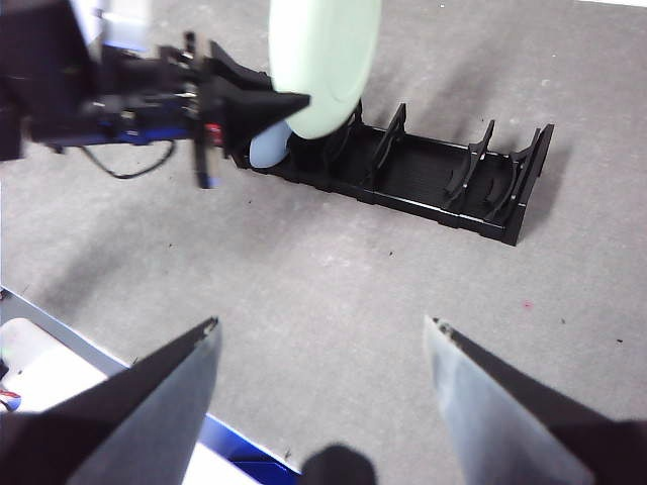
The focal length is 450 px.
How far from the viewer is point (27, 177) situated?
747mm

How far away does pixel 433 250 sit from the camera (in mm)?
540

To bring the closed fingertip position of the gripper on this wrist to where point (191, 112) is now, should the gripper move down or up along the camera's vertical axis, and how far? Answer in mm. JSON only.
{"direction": "up", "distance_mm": 128}

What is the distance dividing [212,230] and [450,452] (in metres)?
0.394

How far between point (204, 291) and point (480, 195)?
0.361 m

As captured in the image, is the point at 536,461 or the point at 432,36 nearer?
the point at 536,461

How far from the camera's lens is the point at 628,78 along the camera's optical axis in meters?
0.609

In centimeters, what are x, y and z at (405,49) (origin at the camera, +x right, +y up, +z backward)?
(11.8, 30.6, -72.8)

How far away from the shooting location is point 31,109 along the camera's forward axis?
0.327m

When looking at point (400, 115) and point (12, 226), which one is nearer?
point (400, 115)

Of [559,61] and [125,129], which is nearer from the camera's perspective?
[125,129]

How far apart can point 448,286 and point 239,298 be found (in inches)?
9.82

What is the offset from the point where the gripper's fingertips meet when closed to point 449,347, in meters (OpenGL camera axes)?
(0.029, -0.001, 0.020)

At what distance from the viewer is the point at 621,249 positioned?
0.495 meters

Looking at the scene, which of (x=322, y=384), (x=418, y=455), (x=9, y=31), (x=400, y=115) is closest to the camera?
(x=9, y=31)

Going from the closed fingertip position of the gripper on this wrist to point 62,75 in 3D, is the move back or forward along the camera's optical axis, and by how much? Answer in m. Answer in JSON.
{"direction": "forward", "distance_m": 0.179}

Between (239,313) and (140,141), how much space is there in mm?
245

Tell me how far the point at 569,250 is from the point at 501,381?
0.470 meters

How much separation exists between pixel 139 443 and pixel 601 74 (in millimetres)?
721

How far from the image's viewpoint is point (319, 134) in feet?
1.577

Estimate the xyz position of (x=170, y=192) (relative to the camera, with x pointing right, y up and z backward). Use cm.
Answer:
(-23.7, 7.2, -67.1)

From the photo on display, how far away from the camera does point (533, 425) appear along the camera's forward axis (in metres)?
0.081

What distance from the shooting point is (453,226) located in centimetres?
54.7

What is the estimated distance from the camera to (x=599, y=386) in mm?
431

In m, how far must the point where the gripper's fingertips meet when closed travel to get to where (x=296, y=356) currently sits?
0.388

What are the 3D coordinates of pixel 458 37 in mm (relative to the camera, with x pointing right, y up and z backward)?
(198, 318, -716)

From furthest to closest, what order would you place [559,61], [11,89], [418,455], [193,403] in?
[559,61]
[418,455]
[11,89]
[193,403]
